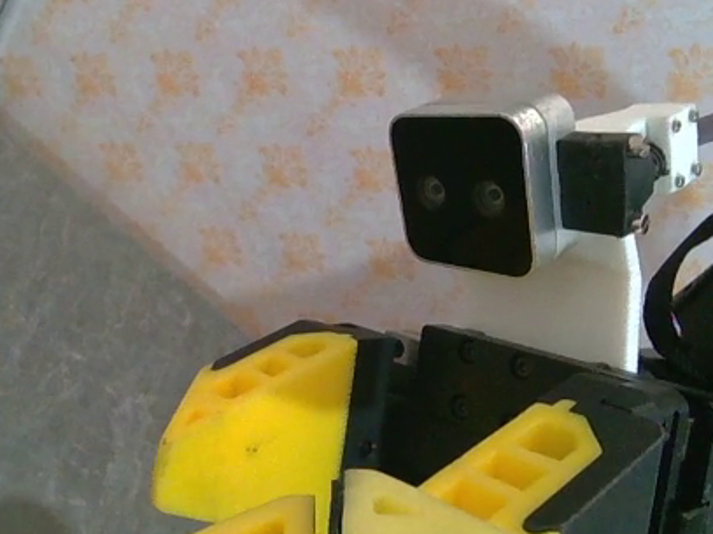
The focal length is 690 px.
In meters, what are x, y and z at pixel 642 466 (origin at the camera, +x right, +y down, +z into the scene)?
(0.050, 0.035, 0.124)

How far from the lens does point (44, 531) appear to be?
466 mm

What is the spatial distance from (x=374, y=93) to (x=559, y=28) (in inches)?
6.59

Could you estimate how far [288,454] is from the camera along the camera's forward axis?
0.168 meters

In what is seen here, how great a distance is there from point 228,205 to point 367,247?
15.4cm

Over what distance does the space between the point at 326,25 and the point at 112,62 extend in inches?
9.13

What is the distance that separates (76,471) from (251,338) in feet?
0.855

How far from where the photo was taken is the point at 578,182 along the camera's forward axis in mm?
162

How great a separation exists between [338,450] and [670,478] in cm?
7.9

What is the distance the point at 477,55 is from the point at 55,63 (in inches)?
17.16

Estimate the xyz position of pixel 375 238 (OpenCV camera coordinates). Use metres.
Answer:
(0.019, -0.028, 0.698)

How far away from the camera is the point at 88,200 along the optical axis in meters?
0.712

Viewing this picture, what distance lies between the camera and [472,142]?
0.166m

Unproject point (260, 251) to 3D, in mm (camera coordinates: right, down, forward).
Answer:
(-104, -17, 739)

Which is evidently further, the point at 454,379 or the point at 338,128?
the point at 338,128

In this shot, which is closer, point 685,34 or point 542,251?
point 542,251

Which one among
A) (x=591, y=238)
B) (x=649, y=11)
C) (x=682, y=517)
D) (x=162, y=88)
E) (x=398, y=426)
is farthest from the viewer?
(x=162, y=88)

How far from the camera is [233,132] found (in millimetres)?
686

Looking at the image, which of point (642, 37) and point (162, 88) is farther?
point (162, 88)

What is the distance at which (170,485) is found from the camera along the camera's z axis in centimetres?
14.6

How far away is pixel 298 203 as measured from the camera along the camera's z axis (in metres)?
0.703

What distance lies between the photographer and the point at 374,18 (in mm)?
605

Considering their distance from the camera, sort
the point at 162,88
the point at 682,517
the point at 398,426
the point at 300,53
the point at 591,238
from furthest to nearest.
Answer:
the point at 162,88 → the point at 300,53 → the point at 398,426 → the point at 591,238 → the point at 682,517
